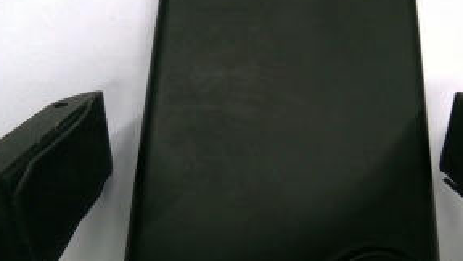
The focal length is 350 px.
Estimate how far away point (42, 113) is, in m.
0.072
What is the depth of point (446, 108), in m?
0.107
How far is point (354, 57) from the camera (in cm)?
10.0
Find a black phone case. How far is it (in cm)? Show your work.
Location: (283, 197)
Edges: (147, 104), (423, 104)
Span in the image = 423 - 147 = 276 px
Actual span ≈ 7.6 cm
Distance = focal length * actual span / span in the image = 350 * 7.6 / 276 = 9.6 cm
